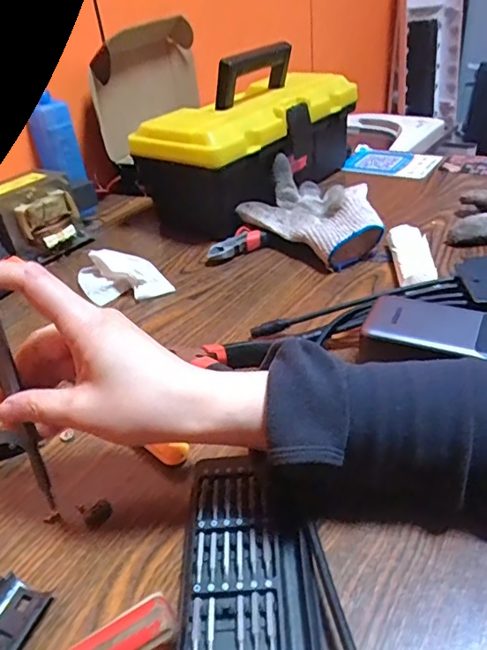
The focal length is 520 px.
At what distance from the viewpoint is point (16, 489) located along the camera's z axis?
333 millimetres

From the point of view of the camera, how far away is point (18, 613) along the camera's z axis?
0.263m

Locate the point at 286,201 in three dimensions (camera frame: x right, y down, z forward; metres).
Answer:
(0.048, -0.139, 0.587)

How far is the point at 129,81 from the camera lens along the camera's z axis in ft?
2.726

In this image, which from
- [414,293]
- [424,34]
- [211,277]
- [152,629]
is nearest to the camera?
[152,629]

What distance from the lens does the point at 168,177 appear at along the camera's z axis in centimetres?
58.0

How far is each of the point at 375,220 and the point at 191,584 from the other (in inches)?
14.66

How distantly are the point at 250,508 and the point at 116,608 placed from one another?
8.4 cm

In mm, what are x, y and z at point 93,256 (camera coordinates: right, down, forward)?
(-158, -72, 545)

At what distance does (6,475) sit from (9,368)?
107 mm

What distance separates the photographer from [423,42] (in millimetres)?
1727

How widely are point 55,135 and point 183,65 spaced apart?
273 mm

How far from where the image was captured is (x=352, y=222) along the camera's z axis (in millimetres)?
508

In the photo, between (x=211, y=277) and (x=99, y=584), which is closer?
(x=99, y=584)

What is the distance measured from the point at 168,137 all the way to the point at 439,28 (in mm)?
1404

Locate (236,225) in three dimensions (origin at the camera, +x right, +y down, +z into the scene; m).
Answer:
(-0.008, -0.111, 0.580)

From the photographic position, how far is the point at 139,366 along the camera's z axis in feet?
0.860

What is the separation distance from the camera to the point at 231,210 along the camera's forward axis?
1.867ft

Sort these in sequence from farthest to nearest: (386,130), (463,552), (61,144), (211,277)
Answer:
1. (386,130)
2. (61,144)
3. (211,277)
4. (463,552)

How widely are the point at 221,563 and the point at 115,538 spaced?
2.71 inches

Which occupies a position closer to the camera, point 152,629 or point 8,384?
point 152,629

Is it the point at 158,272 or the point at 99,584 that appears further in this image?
the point at 158,272

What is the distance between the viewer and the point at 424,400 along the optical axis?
0.867 feet
